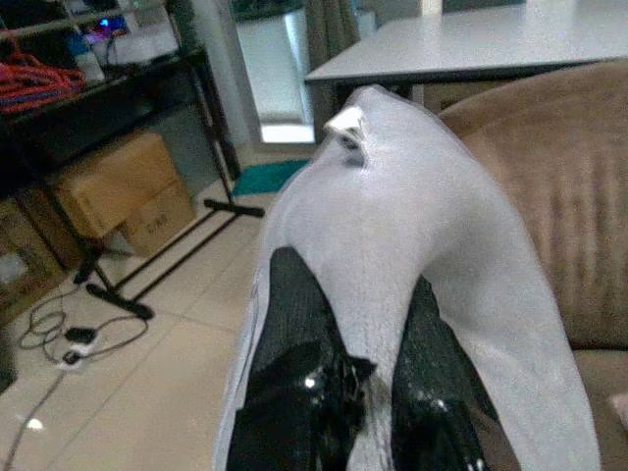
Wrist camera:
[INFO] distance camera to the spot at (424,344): 6.1 centimetres
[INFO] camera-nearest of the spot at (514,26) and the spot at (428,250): the spot at (428,250)
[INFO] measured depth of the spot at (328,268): 7.0 centimetres
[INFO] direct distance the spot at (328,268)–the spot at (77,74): 127.5 centimetres
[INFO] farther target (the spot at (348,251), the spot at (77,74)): the spot at (77,74)
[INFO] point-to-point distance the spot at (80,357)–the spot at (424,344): 135.1 centimetres
